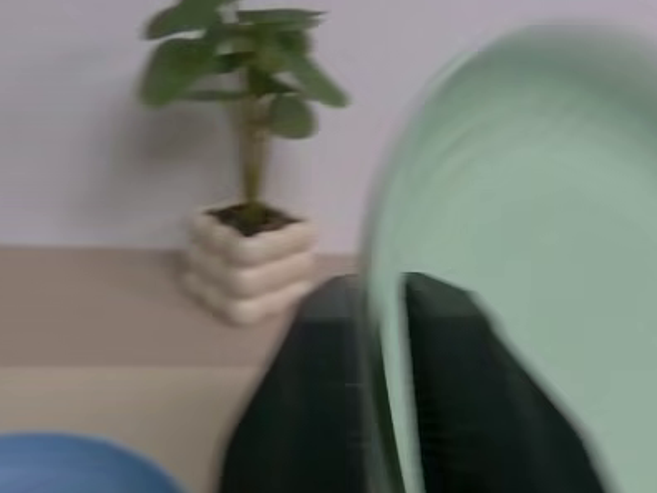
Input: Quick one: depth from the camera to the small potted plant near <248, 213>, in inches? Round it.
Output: Around 22 in.
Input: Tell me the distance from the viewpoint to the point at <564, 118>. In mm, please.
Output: Looks like 164 mm.
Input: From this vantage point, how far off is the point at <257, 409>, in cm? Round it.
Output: Close to 7 cm.
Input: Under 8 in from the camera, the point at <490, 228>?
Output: yes
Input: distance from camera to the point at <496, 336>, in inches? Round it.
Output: Approximately 3 in.
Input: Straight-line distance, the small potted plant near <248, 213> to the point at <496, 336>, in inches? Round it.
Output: The distance is about 19 in.
